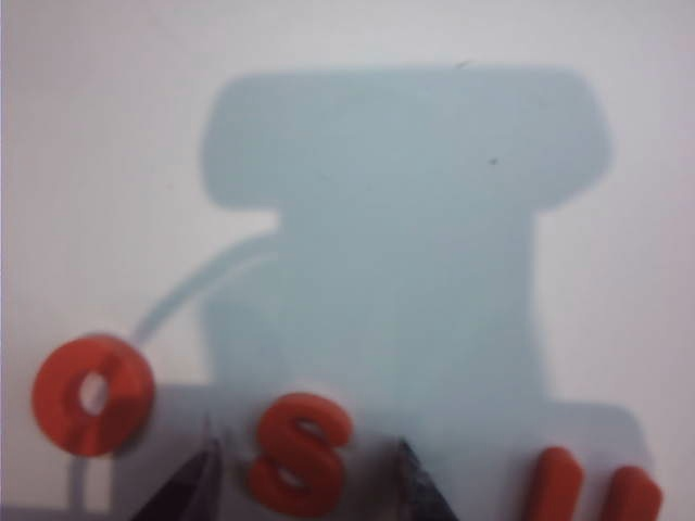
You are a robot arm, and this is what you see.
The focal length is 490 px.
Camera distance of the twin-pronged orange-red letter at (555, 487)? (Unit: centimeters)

10 cm

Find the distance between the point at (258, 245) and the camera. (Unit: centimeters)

10 cm

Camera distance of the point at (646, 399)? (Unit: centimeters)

10 cm

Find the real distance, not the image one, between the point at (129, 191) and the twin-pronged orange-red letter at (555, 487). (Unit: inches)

4 in

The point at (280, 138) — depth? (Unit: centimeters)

10 cm

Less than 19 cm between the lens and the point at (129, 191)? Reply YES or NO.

YES

